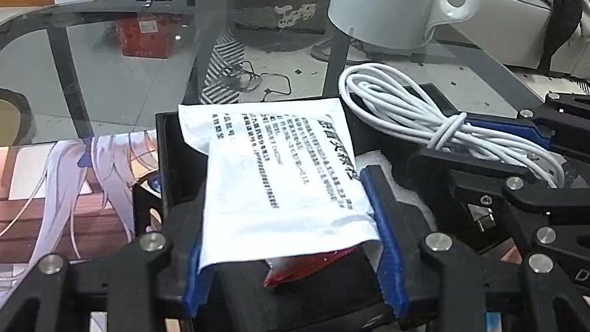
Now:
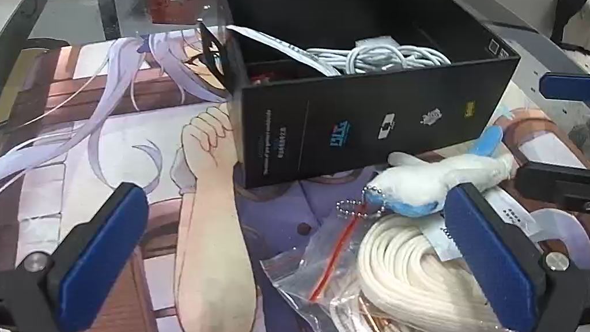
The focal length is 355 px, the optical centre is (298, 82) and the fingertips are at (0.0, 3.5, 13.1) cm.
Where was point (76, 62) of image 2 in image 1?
[12, 175]
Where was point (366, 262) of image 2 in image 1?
out of view
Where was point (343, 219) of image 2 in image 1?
out of view
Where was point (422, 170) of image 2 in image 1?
out of view
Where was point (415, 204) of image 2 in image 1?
out of view
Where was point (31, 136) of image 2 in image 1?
out of view
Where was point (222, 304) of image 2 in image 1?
out of view
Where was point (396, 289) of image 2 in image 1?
out of view
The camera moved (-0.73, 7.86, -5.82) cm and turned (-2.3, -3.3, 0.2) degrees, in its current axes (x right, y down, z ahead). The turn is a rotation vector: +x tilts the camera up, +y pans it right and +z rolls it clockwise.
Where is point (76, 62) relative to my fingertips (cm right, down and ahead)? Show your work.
Same point in image 1: (12, 175)
Lens distortion: too large to triangulate
Depth by eye ≈ 26.9 cm
Right of the camera ≈ -19.5 cm
Down from the camera ≈ -1.8 cm
From the fingertips = (right, down, depth) - fingertips = (-19.5, -1.8, 26.9) - (0.0, 3.5, 13.1) = (-19.5, -5.3, 13.8) cm
Is that point where the fingertips would close? no
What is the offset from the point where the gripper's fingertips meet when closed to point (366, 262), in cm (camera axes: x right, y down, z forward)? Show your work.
Same point in image 1: out of view, so can't triangulate
Depth by eye ≈ 13.2 cm
Right of the camera ≈ 2.8 cm
Down from the camera ≈ 7.5 cm
From the fingertips = (right, down, depth) - fingertips = (2.8, 7.5, 13.2) - (0.0, 3.5, 13.1) = (2.8, 4.0, 0.1) cm
Is that point where the fingertips would close? no
